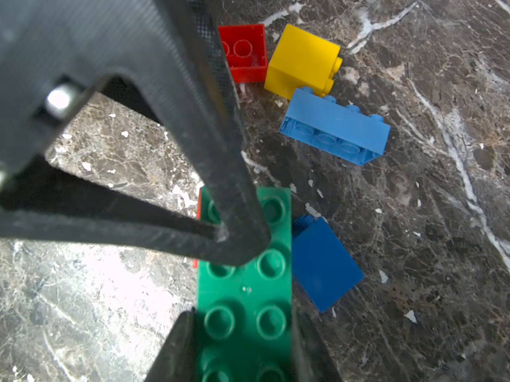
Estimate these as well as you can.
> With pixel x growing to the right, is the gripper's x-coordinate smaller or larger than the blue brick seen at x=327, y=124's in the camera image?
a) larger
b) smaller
b
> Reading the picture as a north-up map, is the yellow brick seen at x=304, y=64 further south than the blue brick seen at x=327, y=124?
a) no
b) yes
a
